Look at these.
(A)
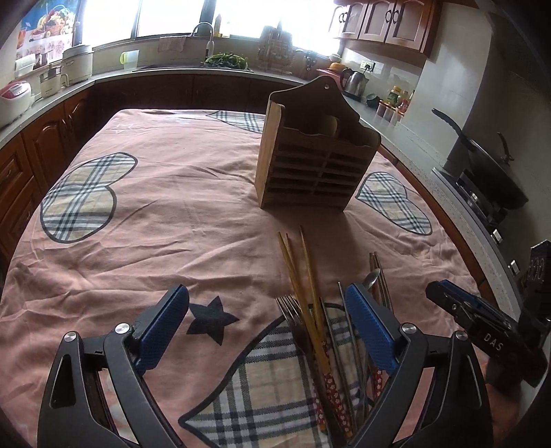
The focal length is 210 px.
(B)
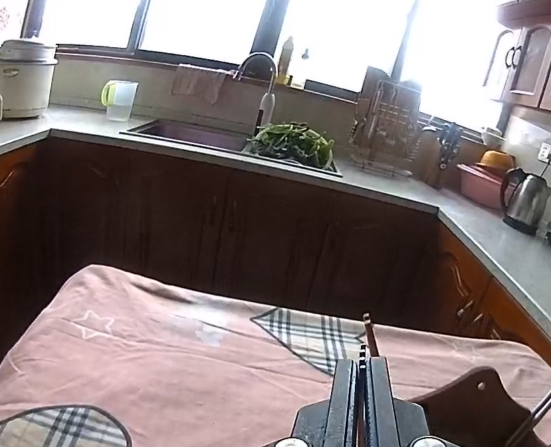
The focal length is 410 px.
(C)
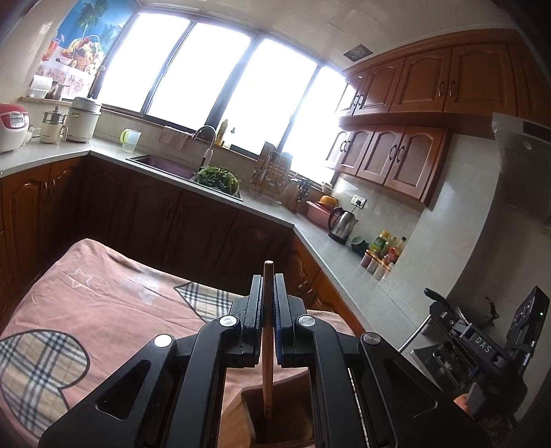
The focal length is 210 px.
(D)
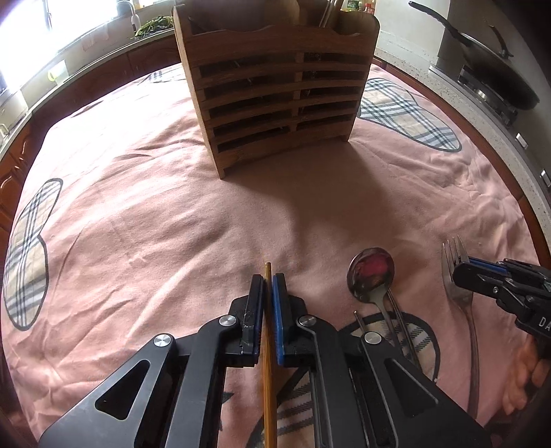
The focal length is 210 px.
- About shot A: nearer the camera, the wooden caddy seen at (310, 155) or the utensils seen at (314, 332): the utensils
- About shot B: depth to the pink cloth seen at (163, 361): 18.3 inches
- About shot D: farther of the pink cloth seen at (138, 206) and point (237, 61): the pink cloth seen at (138, 206)
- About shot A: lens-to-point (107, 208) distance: 8.8 inches
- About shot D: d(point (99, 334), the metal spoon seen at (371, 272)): 7.4 inches
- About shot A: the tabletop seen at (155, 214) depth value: 9.4 inches
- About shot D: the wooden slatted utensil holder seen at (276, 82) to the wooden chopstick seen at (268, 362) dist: 6.9 inches
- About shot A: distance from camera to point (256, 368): 6.0 inches
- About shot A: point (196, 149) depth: 14.3 inches
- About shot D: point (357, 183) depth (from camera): 6.6 inches
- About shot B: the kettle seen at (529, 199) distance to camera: 53.1 inches
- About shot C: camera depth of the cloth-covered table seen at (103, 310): 11.3 inches
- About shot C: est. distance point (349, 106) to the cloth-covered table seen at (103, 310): 73.4 inches
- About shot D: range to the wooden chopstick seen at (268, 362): 4.0 inches
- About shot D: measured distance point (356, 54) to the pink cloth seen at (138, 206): 8.6 inches
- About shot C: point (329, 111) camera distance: 72.0 inches
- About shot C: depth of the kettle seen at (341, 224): 57.3 inches
